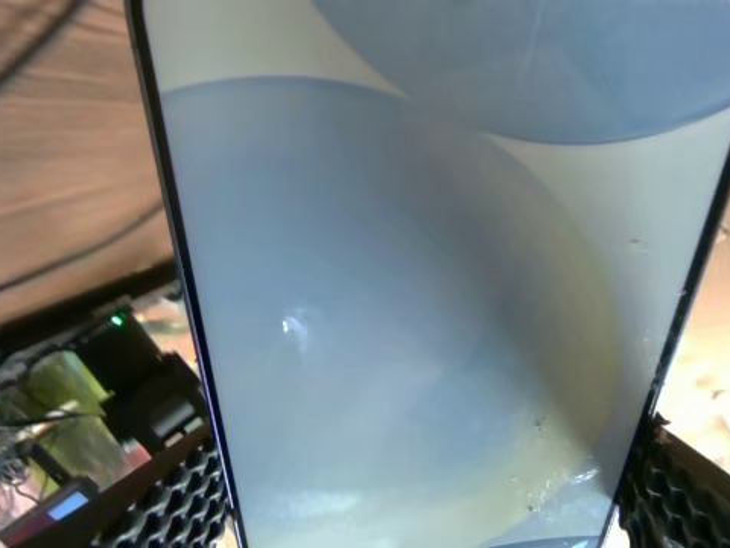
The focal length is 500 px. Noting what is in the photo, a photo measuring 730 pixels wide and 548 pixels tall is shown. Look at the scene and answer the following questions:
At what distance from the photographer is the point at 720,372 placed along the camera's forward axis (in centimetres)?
82.3

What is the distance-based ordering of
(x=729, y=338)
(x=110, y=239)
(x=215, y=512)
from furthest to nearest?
1. (x=729, y=338)
2. (x=110, y=239)
3. (x=215, y=512)

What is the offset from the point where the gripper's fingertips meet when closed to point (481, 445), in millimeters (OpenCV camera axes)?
(14, -4, -9)

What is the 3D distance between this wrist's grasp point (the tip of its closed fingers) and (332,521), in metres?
0.019

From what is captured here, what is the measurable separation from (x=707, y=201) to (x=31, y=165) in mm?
280

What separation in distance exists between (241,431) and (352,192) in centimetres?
4.8

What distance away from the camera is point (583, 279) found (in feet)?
0.231

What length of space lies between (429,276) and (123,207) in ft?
1.151

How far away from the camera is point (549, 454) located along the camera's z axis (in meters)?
0.085

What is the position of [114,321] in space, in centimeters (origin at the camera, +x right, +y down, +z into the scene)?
(-24.0, 4.6, 49.6)

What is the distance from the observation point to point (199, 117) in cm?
6.6

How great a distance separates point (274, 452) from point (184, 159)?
53 millimetres

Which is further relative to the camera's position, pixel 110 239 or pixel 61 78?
pixel 110 239

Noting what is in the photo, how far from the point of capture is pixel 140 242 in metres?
0.464

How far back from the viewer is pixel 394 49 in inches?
2.33

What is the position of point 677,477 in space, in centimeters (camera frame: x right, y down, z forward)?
(4.8, 3.1, 7.1)

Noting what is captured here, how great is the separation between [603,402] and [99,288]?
20.33 inches

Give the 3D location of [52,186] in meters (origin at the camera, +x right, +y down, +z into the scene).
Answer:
(-0.168, -0.047, 0.280)

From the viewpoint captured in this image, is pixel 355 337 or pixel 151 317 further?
pixel 151 317

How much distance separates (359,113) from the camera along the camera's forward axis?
6.3 cm

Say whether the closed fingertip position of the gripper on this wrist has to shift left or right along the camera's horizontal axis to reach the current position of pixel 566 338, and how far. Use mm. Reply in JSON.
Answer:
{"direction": "right", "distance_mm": 24}

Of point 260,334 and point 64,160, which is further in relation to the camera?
point 64,160

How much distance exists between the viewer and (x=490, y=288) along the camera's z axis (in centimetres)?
7.2

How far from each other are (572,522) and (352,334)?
0.057m

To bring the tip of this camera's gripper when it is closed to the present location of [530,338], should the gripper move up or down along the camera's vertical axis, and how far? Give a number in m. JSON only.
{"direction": "up", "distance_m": 0.024}

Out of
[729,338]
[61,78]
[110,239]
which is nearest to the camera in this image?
[61,78]

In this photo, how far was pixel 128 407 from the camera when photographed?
1.538ft
